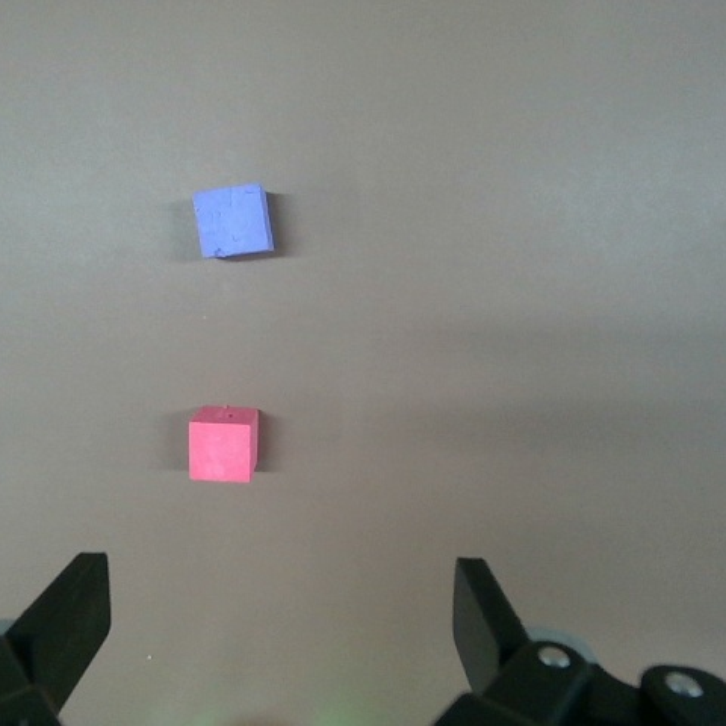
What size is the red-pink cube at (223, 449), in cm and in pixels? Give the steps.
True span ≈ 7.4 cm
Edges: (223, 407), (223, 481)
Span in the image = 481 - 407 = 74 px
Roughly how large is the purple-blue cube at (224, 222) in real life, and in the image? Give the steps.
True span ≈ 6.4 cm
Edges: (198, 226), (269, 216)
Span in the image = √((269 - 198)² + (226 - 216)²) = 72 px
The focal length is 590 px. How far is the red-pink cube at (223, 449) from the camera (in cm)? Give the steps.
Distance = focal length · true span / span in the image = 590 · 7.4 / 74 = 59.0 cm
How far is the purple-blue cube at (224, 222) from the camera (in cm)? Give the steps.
Distance = focal length · true span / span in the image = 590 · 6.4 / 72 = 52.4 cm
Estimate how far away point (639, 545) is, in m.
0.638
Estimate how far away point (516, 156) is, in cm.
56.7
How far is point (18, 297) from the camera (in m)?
0.598
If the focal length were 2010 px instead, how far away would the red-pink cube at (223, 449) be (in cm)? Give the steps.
Distance = focal length · true span / span in the image = 2010 · 7.4 / 74 = 201.0 cm
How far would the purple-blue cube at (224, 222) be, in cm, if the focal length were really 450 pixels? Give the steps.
Distance = focal length · true span / span in the image = 450 · 6.4 / 72 = 40.0 cm
